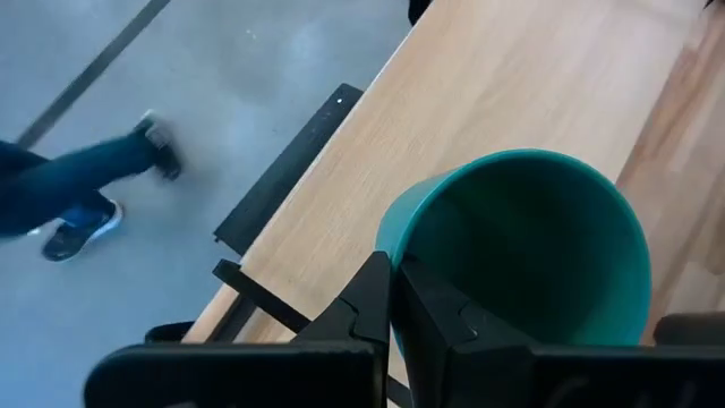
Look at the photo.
[request] does the camera sit more than 3.4 feet from the spot at 237,87
(1) No (2) Yes
[reply] (2)
[request] Could you estimate how far the spot at 527,230 is from the camera?
(1) 0.5 feet (2) 0.1 feet (3) 0.2 feet
[reply] (1)
[request] Which is further into the scene, the spot at 300,118 or the spot at 361,309?
(1) the spot at 361,309 (2) the spot at 300,118
[reply] (2)
[request] How far is the spot at 368,34 from where the picture was taken?
(1) 2.8 feet (2) 4.6 feet
[reply] (2)
[request] What's the as-the-crow-flies distance from the spot at 504,98 to the spot at 368,34?
(1) 4.2 feet (2) 8.8 feet (3) 6.0 feet (4) 2.9 feet
[reply] (1)
